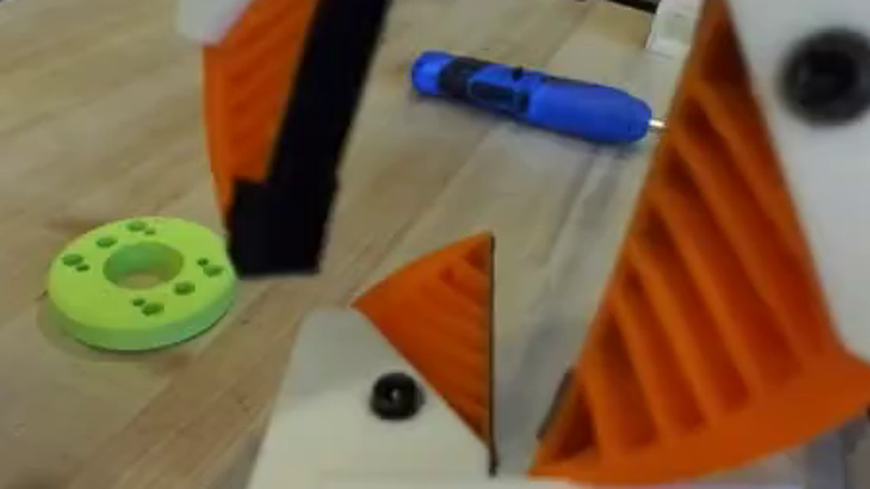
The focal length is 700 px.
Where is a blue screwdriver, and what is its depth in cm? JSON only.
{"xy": [528, 91], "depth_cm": 59.4}
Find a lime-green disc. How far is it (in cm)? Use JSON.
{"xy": [142, 281], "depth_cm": 38.7}
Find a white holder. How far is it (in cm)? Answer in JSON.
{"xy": [675, 24], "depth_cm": 80.6}
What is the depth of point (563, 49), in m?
0.779
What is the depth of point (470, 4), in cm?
84.5
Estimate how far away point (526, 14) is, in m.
0.852
